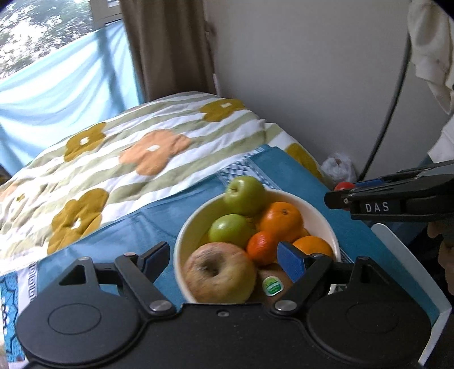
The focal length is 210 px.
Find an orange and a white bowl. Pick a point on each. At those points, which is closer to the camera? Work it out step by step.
Orange: pixel (281, 218), depth ≈ 24.1 cm
White bowl: pixel (193, 233), depth ≈ 27.0 cm
Comparison: 24.1 < 27.0
Closer to the camera: orange
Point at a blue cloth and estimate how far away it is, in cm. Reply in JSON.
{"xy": [84, 83], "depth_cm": 101.9}
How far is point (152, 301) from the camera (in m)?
0.063
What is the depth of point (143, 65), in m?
1.064
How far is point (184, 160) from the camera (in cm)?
72.8
